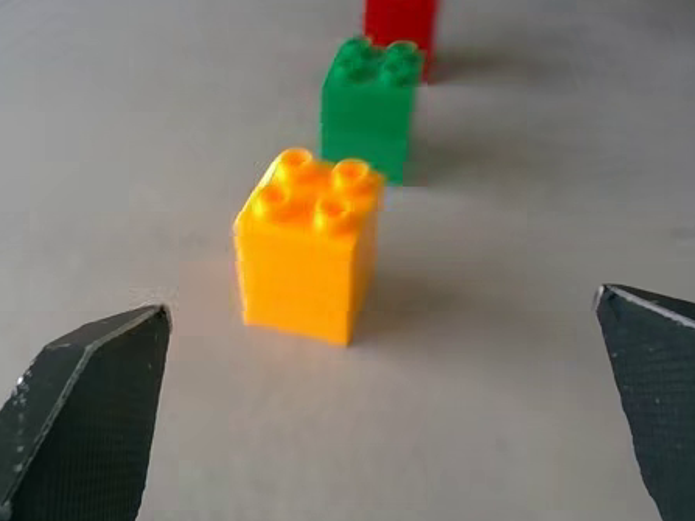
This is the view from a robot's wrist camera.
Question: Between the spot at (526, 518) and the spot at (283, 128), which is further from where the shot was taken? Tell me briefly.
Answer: That's the spot at (283, 128).

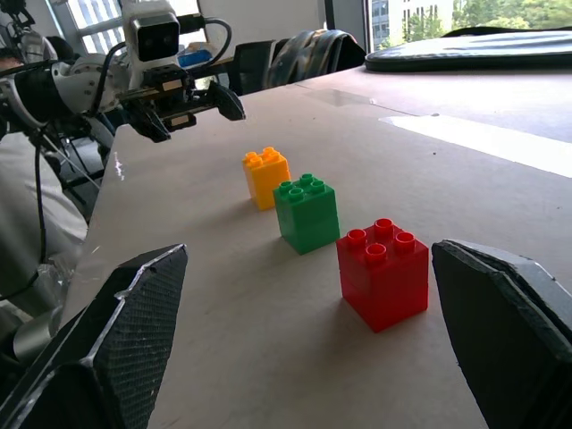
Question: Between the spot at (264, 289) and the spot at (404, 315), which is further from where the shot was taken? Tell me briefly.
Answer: That's the spot at (264, 289).

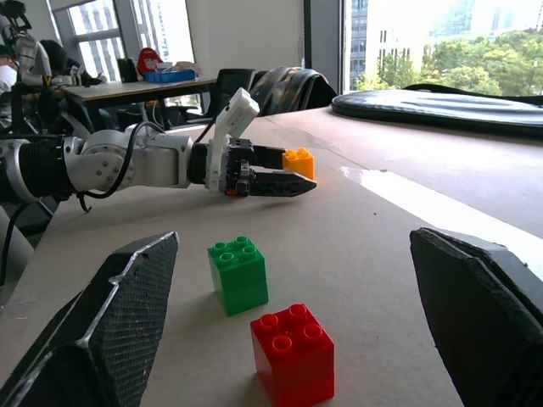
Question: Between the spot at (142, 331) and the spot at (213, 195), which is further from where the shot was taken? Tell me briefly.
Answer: That's the spot at (213, 195).

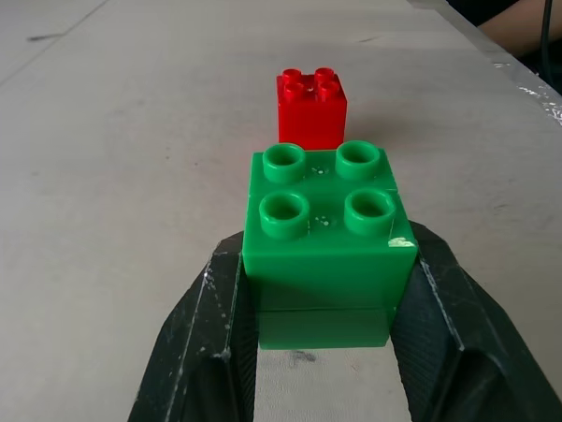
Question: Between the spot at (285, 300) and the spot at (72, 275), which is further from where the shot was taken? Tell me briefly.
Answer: That's the spot at (72, 275).

